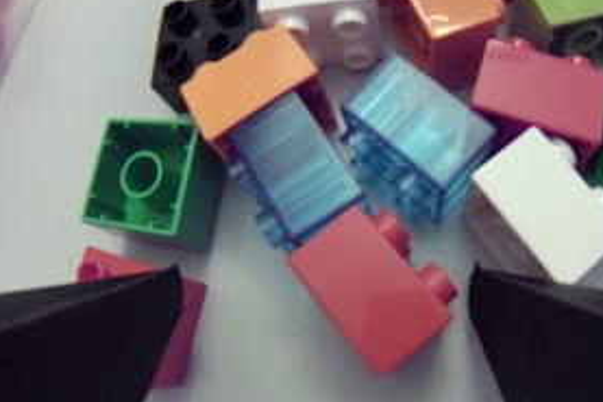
Q: What is the real-world size of the red two-stud brick at pixel <371, 292> at its longest in meters?
A: 0.031 metres
Q: how wide the red two-stud brick at pixel <371, 292> is in meters?
A: 0.019 metres
Q: camera to the red two-stud brick at pixel <371, 292> distance pls
Report lengths in meters.
A: 0.096 metres
